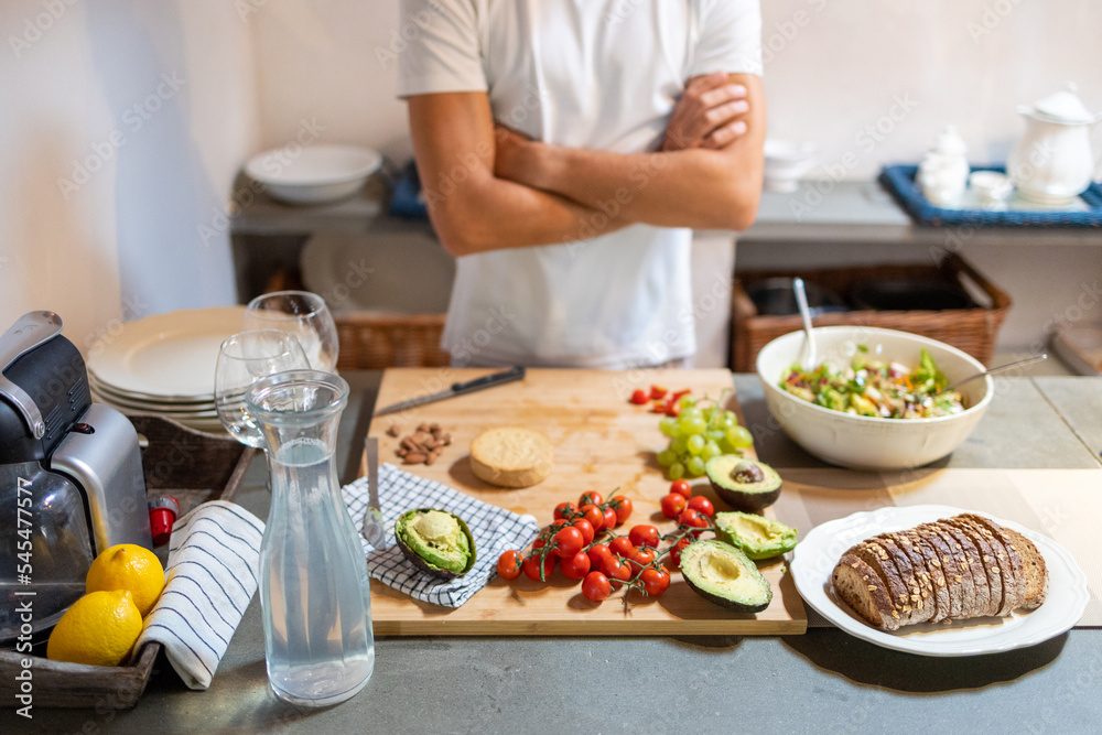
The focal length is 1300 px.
What's the distance from my viewpoint to the kitchen knife, in cm? Answer in a sentence.
=> It's 155 centimetres away.
As seen in the photo, which lies farther from the camera: the white bowl with salad at column 872, row 397 or the white oval plate at column 924, row 634? Answer in a sentence.
=> The white bowl with salad, it's more distant.
Depth reading at the glass carafe of water at column 309, row 546, in cm? Answer in a sentence.
=> It's roughly 106 centimetres from the lens.
is the checkered cloth napkin more distant from the lens than the wicker basket at column 916, row 322
Yes or no?
=> no
Depth estimate for the surface at column 852, row 183, please. Use cm. Tell me briefly.
=> Close to 255 centimetres.
How far is the glass carafe of water at column 309, row 546 from the white oval plate at column 924, row 634, in cm? Tell me briefly.
=> Around 55 centimetres.
